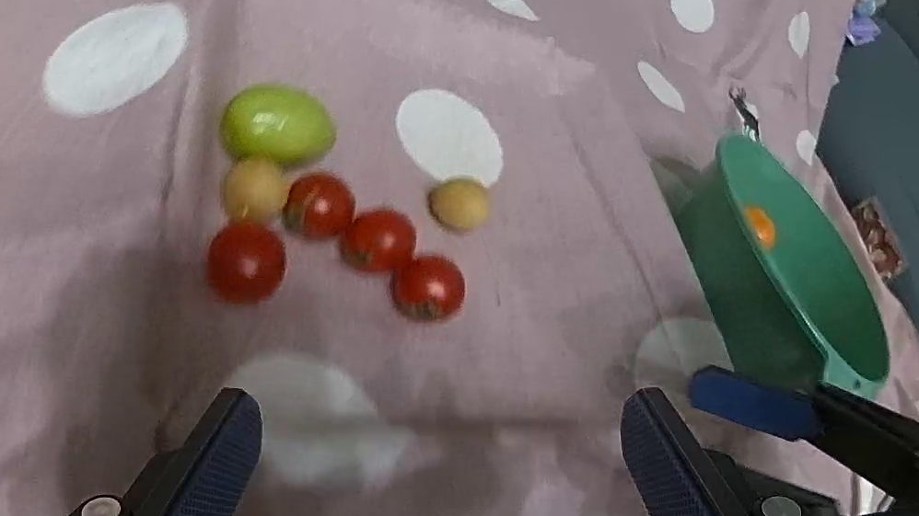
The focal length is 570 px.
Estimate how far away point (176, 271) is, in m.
0.175
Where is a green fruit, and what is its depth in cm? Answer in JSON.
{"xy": [277, 122], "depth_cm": 21.6}
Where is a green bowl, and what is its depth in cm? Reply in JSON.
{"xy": [795, 310], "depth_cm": 25.2}
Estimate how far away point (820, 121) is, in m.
0.730
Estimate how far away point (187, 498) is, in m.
0.077
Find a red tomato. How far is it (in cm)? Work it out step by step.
Position in the image: (247, 256)
Edge pixels: (246, 222), (246, 303)
Size in pixels = 303 - 222 = 81 px
Real size ≈ 2.8 cm
Distance from the camera = focal length * real size / size in pixels = 570 * 2.8 / 81 = 19.7 cm
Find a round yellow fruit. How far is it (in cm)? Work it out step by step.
Position in the image: (461, 201)
Edge pixels: (429, 205), (489, 205)
Size in pixels = 489 - 429 = 60 px
Real size ≈ 2.8 cm
Distance from the camera = focal length * real size / size in pixels = 570 * 2.8 / 60 = 26.6 cm
